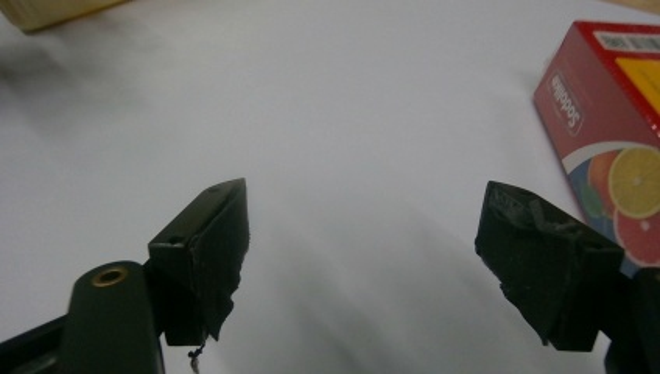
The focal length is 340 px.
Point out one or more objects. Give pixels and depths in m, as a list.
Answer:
- box [615,147]: 0.153 m

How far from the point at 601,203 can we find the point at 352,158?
12.7 centimetres

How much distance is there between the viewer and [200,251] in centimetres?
6.9

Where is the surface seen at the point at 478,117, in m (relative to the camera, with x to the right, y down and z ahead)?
(0.100, -0.047, 0.224)

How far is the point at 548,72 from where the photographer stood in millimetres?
211

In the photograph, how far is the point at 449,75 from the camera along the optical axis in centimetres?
25.4

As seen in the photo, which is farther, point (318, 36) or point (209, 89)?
point (318, 36)

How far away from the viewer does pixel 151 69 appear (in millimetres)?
279

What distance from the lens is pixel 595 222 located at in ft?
0.53

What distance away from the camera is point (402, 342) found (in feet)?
0.46

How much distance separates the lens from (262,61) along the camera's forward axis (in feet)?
0.91

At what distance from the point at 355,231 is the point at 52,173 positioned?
0.19m

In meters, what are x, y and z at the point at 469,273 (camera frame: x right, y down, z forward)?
(0.066, 0.040, 0.158)

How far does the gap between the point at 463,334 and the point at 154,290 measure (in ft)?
0.41

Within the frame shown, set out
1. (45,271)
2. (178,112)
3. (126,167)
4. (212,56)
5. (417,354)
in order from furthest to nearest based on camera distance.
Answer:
(212,56), (178,112), (126,167), (45,271), (417,354)

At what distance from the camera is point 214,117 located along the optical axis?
0.24 m

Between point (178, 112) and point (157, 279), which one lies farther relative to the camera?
point (178, 112)

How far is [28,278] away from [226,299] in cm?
15.2
